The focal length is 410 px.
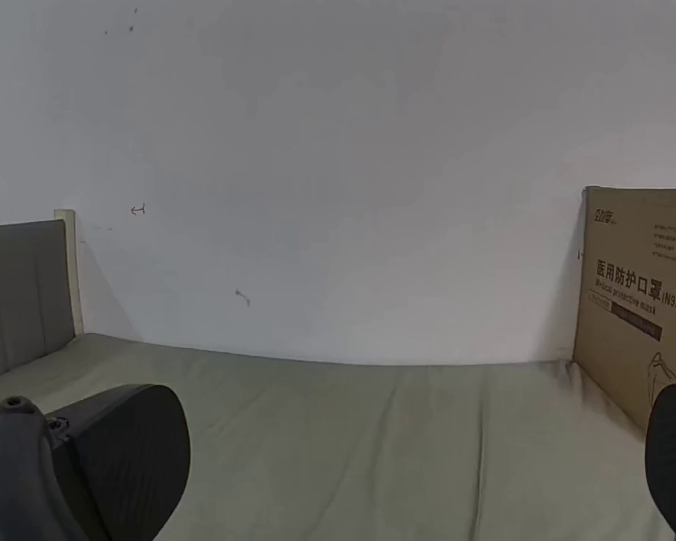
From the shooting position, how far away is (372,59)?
957mm

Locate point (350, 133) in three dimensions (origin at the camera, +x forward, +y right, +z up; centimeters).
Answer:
(100.3, 2.6, 34.5)

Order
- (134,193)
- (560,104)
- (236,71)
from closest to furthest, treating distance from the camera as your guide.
(560,104) < (236,71) < (134,193)

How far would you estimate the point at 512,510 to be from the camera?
0.520 m

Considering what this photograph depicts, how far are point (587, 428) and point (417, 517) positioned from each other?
0.415 m

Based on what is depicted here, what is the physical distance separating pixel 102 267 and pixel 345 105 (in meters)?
0.884

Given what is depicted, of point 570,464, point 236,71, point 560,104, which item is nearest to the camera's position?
point 570,464

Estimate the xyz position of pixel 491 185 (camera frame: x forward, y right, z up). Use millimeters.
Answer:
(984, 391, 212)

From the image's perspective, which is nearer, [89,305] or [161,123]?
[161,123]

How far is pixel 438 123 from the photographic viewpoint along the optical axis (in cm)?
96.9

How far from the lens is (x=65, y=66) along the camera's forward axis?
3.529ft

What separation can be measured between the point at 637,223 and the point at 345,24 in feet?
2.858

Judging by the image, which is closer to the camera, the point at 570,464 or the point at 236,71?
the point at 570,464

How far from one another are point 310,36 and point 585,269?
3.201ft

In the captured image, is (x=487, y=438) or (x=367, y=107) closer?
(x=487, y=438)

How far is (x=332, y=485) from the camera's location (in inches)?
24.34

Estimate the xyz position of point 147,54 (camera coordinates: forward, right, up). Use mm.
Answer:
(1032, -588, 596)

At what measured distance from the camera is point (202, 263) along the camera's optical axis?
1127 mm

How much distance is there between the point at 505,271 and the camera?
102.5 centimetres

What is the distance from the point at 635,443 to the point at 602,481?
0.152m

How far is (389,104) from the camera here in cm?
97.5

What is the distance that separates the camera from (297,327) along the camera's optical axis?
44.16 inches

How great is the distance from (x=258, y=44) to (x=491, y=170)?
710 millimetres
